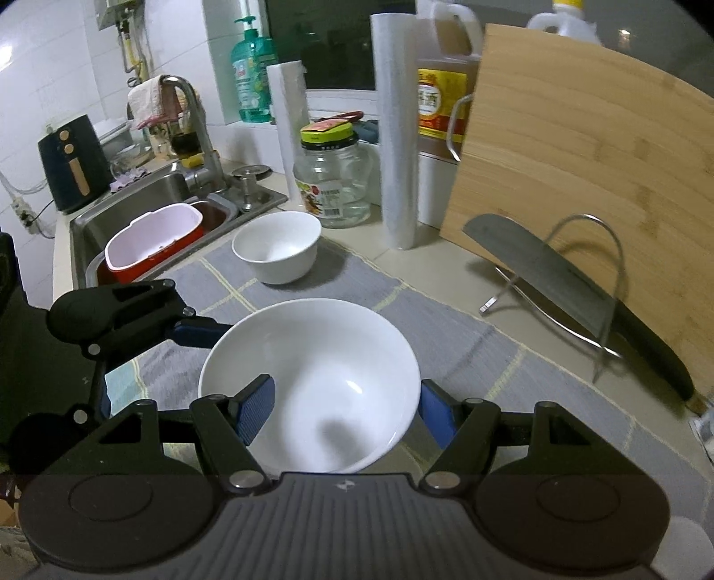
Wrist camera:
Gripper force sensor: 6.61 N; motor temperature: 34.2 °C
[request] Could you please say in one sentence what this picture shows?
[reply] The picture shows a black gripper at a white bowl on a kitchen counter, with a sink, a jar, a knife and a wooden cutting board around it.
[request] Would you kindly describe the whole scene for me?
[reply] This is a kitchen counter with a grey cloth on it, where a black gripper is around a large white bowl and a smaller white bowl sits behind it. A wooden cutting board and a large knife in a metal rack are on the right. On the left there is a metal sink with a tap and a red and white basin, and a clear jar with a green lid stands near the window.
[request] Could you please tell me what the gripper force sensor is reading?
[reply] The gripper force sensor is reading 6.61 N.
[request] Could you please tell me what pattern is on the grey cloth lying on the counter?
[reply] Pale yellowish crossing stripes
[request] Distance from camera: which is greater, the wooden cutting board @ [580, 179] or the smaller white bowl @ [276, 246]? Answer in a sentence.
[reply] Comparing how far the wooden cutting board @ [580, 179] and the smaller white bowl @ [276, 246] are from the camera, the farther is the smaller white bowl.
[request] Relative to the camera, is the surface at [172, 113] farther off than the cleaver @ [536, 268]? (Y/N)
[reply] Y
